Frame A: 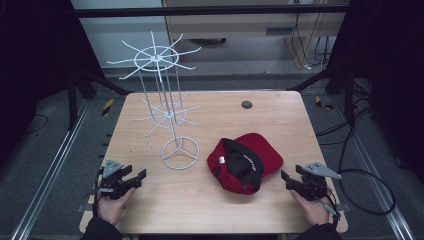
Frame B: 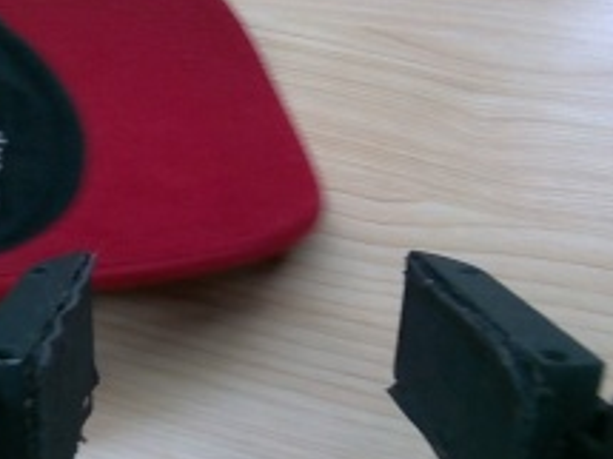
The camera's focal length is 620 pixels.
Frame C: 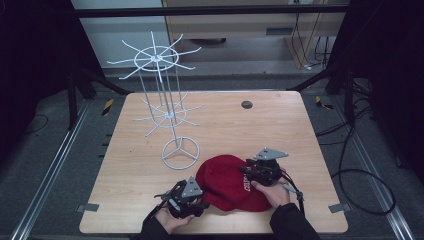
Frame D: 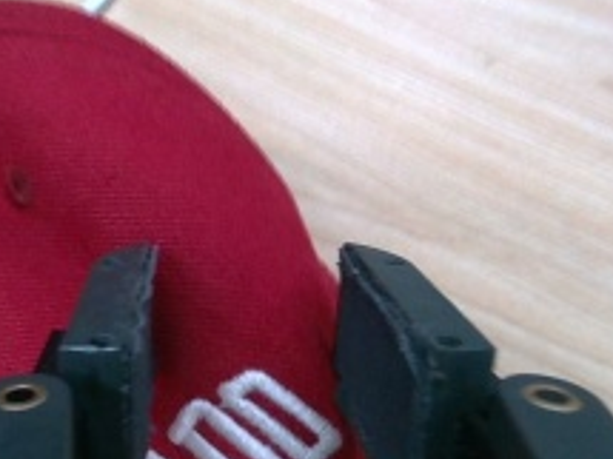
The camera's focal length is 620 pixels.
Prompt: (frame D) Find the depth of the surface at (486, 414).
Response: 74 millimetres

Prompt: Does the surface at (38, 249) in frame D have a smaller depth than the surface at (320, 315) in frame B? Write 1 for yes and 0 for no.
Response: 1

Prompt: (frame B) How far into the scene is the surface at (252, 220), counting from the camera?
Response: 180 millimetres

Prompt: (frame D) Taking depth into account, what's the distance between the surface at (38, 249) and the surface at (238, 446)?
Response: 66 millimetres

